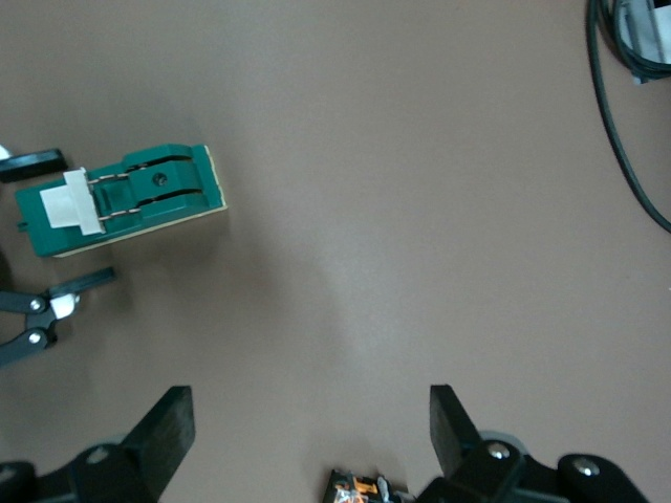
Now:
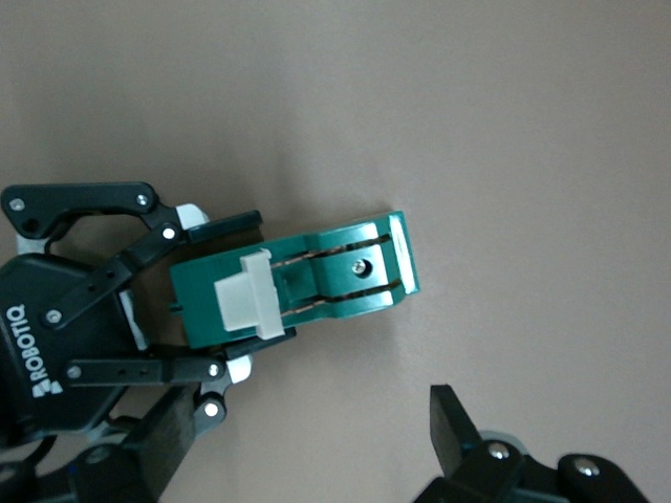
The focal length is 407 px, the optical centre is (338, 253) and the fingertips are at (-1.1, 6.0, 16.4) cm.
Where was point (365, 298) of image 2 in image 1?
[163, 201]
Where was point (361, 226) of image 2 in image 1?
[157, 148]
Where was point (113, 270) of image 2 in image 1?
out of view
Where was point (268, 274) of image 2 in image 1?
[84, 185]
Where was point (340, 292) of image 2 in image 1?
[142, 198]
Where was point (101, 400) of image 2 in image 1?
out of view
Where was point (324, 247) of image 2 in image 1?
[129, 165]
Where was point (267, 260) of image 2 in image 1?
[83, 174]
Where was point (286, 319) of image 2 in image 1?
[108, 223]
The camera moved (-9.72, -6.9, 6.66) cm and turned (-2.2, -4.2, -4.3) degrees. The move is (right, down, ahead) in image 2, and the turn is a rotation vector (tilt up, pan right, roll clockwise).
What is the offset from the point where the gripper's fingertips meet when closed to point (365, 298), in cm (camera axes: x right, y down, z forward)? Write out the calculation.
Same point in image 1: (163, 201)
Lens distortion: small
Without the rotation = (163, 201) rotated by (2.2, 4.2, 4.3) degrees = (201, 175)
Parallax in x = 201 - 365 = -164 px
Pixels from centre = 201 - 338 = -137 px
Depth = (focal length × move right - pixels from centre × move ahead) / parallax = (407 × (-9.72) - (-137) × 6.66) / (-164) = (-3956.04 - (-912.42)) / (-164) = -3043.62 / (-164) = 18.6 cm
Right of the camera = (x - centre x) × depth / focal length = (365 - 338) × 18.6 / 407 = 1.2 cm
Down from the camera = (y - centre y) × depth / focal length = (298 - 253) × 18.6 / 407 = 2.1 cm
From the fingertips = (right, down, depth) - fingertips = (1.2, 2.1, 18.6) - (-1.1, 6.0, 16.4) = (2.3, -3.9, 2.2) cm
Would closing now pinch that exact spot? no
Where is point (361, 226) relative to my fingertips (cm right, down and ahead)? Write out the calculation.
Same point in image 1: (157, 148)
Lens distortion: small
Without the rotation = (157, 148) rotated by (2.2, 4.2, 4.3) degrees = (199, 122)
Parallax in x = 199 - 361 = -162 px
Pixels from centre = 199 - 338 = -139 px
Depth = (focal length × move right - pixels from centre × move ahead) / parallax = (407 × (-9.72) - (-139) × 6.66) / (-162) = (-3956.04 - (-925.74)) / (-162) = -3030.3 / (-162) = 18.7 cm
Right of the camera = (x - centre x) × depth / focal length = (361 - 338) × 18.7 / 407 = 1.1 cm
Down from the camera = (y - centre y) × depth / focal length = (226 - 253) × 18.7 / 407 = -1.2 cm
From the fingertips = (right, down, depth) - fingertips = (1.1, -1.2, 18.7) - (-1.1, 6.0, 16.4) = (2.2, -7.2, 2.3) cm
Would closing now pinch that exact spot? no
